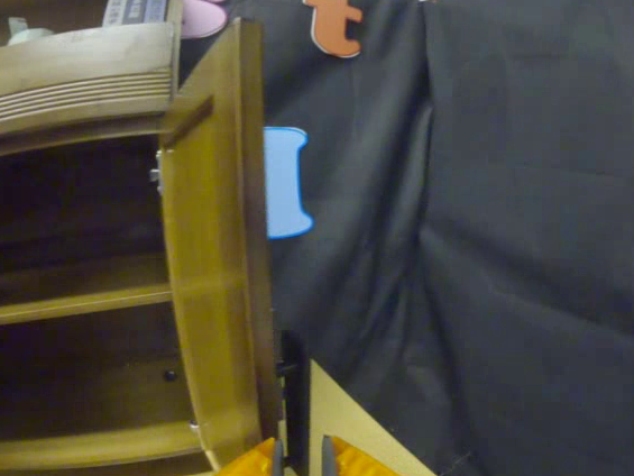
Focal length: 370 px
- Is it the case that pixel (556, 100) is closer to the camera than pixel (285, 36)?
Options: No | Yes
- Yes
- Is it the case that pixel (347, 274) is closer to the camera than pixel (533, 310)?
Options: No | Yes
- No
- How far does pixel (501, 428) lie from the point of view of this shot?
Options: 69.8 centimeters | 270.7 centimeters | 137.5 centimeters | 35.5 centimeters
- 69.8 centimeters
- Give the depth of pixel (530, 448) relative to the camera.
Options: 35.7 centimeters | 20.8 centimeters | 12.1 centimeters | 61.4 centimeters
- 61.4 centimeters
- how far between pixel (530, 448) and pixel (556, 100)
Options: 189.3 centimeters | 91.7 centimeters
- 91.7 centimeters
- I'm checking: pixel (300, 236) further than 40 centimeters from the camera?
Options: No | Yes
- Yes
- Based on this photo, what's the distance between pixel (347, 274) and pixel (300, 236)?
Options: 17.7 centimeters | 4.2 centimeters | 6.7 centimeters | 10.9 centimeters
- 17.7 centimeters
